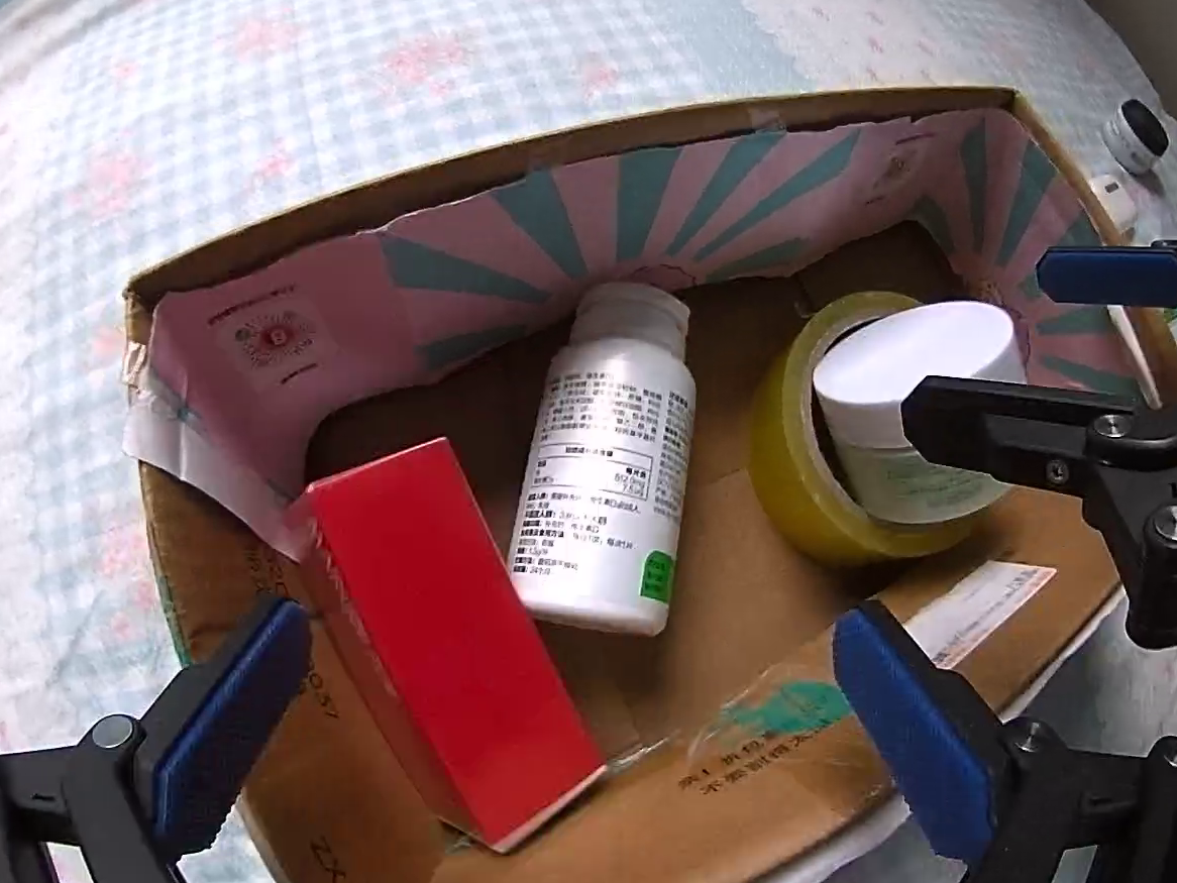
Q1. Which side of the white pill bottle at pixel x=610, y=463, left or right in the camera view, faces away from the yellow tape roll?
A1. left

Q2. Suppose I rotate this shot 90° counterclockwise to make it portrait. Will the white pill bottle at pixel x=610, y=463 sit lower or higher in the frame than the yellow tape roll?
A2. lower

